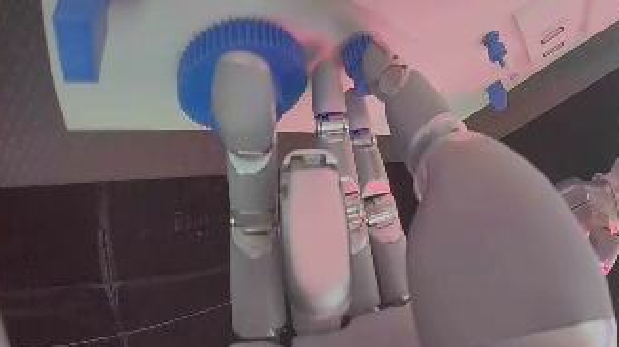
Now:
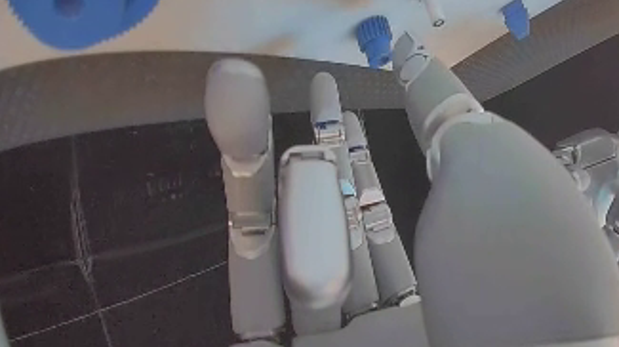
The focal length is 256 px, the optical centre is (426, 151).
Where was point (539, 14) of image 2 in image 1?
[515, 87]
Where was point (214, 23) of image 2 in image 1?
[296, 115]
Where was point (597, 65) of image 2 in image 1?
[577, 112]
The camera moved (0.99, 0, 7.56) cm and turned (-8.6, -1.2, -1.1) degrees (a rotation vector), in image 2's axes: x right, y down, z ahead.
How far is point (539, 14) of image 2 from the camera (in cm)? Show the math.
Match in image 1: (515, 87)
Lens distortion: too large to triangulate
Estimated depth ≈ 24.5 cm
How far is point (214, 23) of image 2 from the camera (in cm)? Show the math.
Match in image 1: (296, 115)
Lens distortion: too large to triangulate
Estimated depth ≈ 8.8 cm
